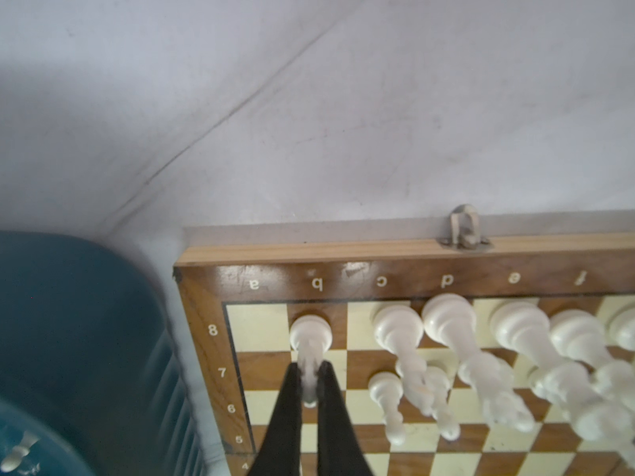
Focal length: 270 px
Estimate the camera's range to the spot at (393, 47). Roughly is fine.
That's 0.09 metres.
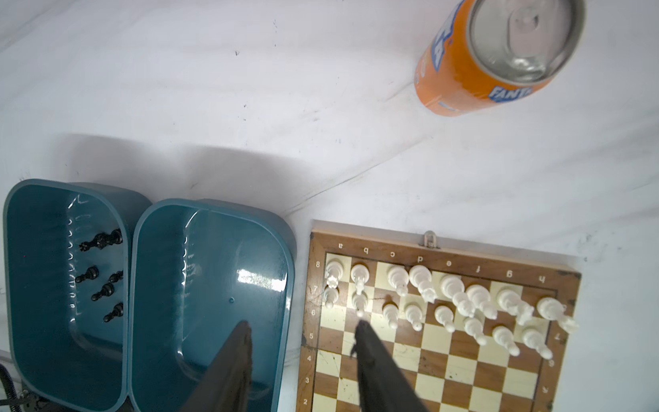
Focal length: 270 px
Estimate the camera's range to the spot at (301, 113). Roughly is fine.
That's 0.27 metres.
